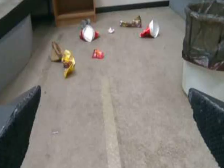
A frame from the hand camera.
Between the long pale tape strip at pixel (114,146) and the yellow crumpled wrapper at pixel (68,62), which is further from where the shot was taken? The yellow crumpled wrapper is further.
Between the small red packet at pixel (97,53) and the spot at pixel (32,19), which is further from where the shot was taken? The spot at pixel (32,19) is further.
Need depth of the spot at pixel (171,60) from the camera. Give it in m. Maybe 1.007 m.
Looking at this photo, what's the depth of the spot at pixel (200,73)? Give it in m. Its depth is about 0.671 m.
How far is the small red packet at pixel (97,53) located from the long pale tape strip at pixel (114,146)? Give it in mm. Just about 606 mm.
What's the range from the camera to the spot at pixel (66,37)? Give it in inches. Roughly 53.4 in from the viewpoint.
